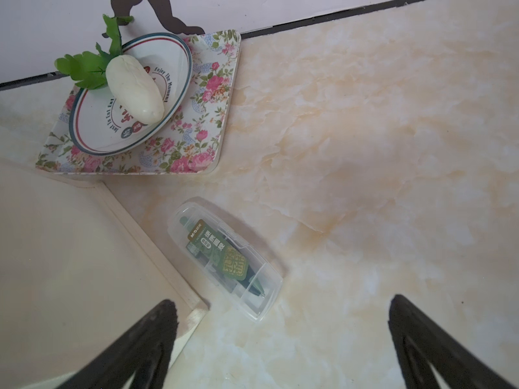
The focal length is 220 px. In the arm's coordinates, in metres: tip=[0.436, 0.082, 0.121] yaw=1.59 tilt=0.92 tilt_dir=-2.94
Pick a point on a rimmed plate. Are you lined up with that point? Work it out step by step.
Rimmed plate: at (105, 131)
Spot straight below the gripper: (312, 303)
Offset right in the picture ≈ -0.285 m
Offset up in the picture ≈ 0.203 m
Picture right, in the arm's axes = (cos(yaw), sin(yaw)) = (cos(1.59), sin(1.59)) = (-0.019, 1.000)
Picture up, in the arm's axes = (-sin(yaw), cos(yaw)) = (-1.000, -0.019)
Move = offset right × picture right + offset up × picture up = -0.285 × (-0.019, 1.000) + 0.203 × (-1.000, -0.019) = (-0.198, -0.289) m
Target = tip + move = (0.436, 0.082) + (-0.198, -0.289) = (0.238, -0.207) m
Distance to move = √((-0.198)² + (-0.289)²) = 0.350 m
Lined up (within 0.02 m)? 0.350 ≥ 0.02, so no
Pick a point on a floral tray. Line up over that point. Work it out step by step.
Floral tray: at (183, 149)
Spot straight below the gripper: (312, 303)
Offset right in the picture ≈ -0.155 m
Offset up in the picture ≈ 0.163 m
Picture right, in the arm's axes = (cos(yaw), sin(yaw)) = (cos(1.59), sin(1.59)) = (-0.019, 1.000)
Picture up, in the arm's axes = (-sin(yaw), cos(yaw)) = (-1.000, -0.019)
Move = offset right × picture right + offset up × picture up = -0.155 × (-0.019, 1.000) + 0.163 × (-1.000, -0.019) = (-0.160, -0.158) m
Target = tip + move = (0.436, 0.082) + (-0.160, -0.158) = (0.276, -0.076) m
Distance to move = √((-0.160)² + (-0.158)²) = 0.225 m
Lined up already (within 0.02 m)? 0.225 ≥ 0.02, so no
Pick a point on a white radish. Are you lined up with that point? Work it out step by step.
White radish: at (133, 88)
Spot straight below the gripper: (312, 303)
Offset right in the picture ≈ -0.202 m
Offset up in the picture ≈ 0.219 m
Picture right, in the arm's axes = (cos(yaw), sin(yaw)) = (cos(1.59), sin(1.59)) = (-0.019, 1.000)
Picture up, in the arm's axes = (-sin(yaw), cos(yaw)) = (-1.000, -0.019)
Move = offset right × picture right + offset up × picture up = -0.202 × (-0.019, 1.000) + 0.219 × (-1.000, -0.019) = (-0.215, -0.206) m
Target = tip + move = (0.436, 0.082) + (-0.215, -0.206) = (0.221, -0.124) m
Distance to move = √((-0.215)² + (-0.206)²) = 0.298 m
Lined up (within 0.02 m)? 0.298 ≥ 0.02, so no
